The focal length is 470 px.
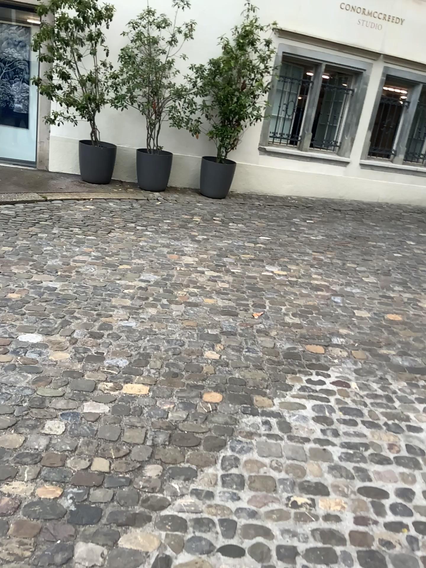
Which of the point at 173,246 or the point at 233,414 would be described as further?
the point at 173,246

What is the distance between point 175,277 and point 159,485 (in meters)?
2.18

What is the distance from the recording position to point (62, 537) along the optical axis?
1.50m

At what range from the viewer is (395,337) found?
3203mm

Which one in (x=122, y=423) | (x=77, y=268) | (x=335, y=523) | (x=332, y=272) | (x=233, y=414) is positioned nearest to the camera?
(x=335, y=523)

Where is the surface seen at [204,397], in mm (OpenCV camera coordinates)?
(-39, 583, 2299)

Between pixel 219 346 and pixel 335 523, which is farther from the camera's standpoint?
pixel 219 346

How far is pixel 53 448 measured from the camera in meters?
1.85

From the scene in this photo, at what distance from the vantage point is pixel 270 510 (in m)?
1.68

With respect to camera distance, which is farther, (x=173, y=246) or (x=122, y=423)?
(x=173, y=246)

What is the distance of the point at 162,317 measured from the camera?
10.1 feet

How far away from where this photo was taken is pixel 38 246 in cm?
409

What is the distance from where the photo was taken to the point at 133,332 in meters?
2.85

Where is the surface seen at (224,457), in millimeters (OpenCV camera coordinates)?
(49, 734, 1929)

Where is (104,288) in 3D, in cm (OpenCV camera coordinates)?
(-78, 8, 341)

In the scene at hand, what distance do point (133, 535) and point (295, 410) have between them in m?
1.02

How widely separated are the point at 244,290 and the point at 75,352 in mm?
1530

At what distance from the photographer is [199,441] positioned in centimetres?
200

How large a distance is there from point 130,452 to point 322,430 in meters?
0.87

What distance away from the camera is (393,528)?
65.9 inches

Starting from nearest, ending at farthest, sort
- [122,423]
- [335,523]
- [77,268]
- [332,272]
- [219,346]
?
[335,523]
[122,423]
[219,346]
[77,268]
[332,272]

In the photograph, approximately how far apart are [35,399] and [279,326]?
1632mm

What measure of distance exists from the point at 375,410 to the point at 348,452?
0.40m
